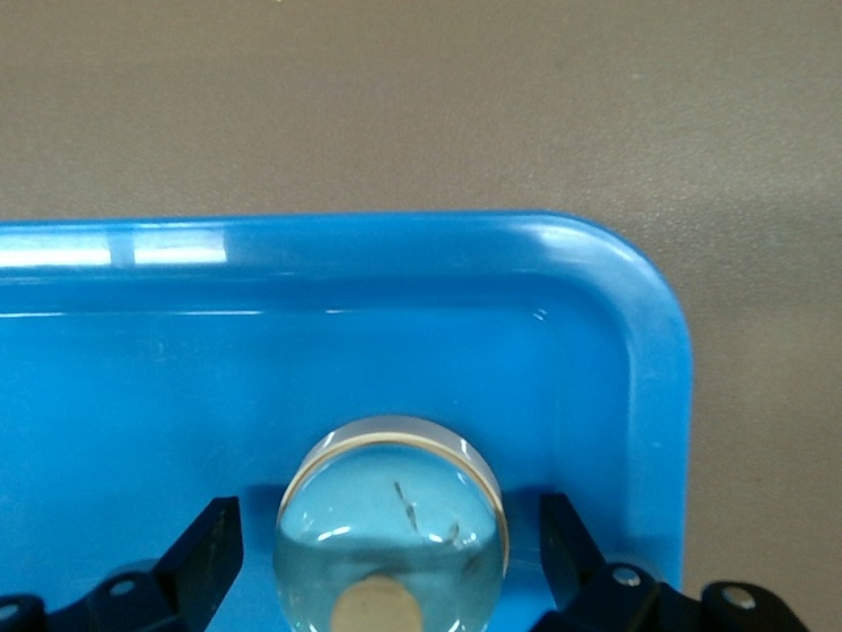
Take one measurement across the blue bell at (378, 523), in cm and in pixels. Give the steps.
True size: about 5.8 cm
Edges: (276, 523), (507, 523)
Size in the image = 507 - 276 = 231 px
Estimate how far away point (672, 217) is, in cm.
14.0
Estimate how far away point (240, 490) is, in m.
0.15
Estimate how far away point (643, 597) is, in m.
0.10
